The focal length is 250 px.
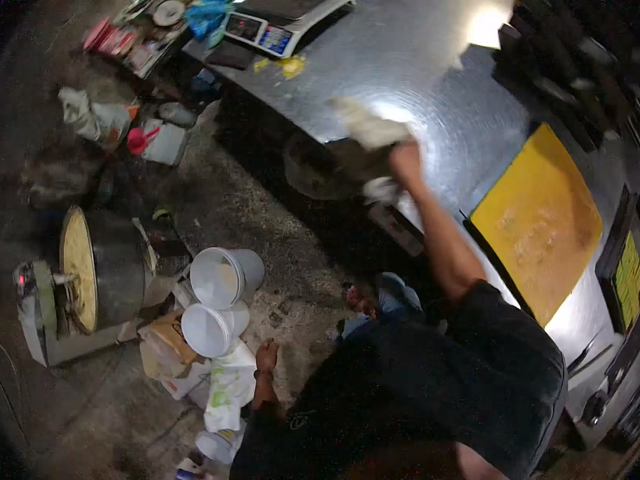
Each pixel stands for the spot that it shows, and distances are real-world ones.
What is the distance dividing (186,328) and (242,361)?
36.8 centimetres

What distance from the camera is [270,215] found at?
1393mm

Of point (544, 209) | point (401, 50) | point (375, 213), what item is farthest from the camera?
point (375, 213)

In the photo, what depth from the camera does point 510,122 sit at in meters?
0.46

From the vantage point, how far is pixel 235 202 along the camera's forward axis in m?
1.41

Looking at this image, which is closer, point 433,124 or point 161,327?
point 433,124

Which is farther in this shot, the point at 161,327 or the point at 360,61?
the point at 161,327

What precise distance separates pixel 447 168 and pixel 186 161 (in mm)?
1567

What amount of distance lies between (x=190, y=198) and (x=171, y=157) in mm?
320

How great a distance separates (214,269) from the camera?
1.18 meters

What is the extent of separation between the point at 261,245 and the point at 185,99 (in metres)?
1.10

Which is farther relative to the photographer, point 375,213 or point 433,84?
point 375,213

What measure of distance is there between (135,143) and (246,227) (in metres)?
0.96

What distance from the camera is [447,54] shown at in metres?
0.49

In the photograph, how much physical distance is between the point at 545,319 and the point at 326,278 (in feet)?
3.51

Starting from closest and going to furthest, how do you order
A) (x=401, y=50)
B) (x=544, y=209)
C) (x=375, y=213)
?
(x=544, y=209) → (x=401, y=50) → (x=375, y=213)

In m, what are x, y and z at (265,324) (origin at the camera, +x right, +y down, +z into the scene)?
(-0.328, 0.505, 1.384)

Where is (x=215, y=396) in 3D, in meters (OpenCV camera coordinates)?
(-0.534, 0.786, 0.977)

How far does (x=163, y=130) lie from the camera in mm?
1182

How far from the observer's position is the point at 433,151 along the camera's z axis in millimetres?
519

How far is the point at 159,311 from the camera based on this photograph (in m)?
1.40

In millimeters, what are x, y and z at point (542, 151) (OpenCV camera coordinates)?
(619, -250, 440)

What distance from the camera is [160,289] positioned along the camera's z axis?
123.1 centimetres
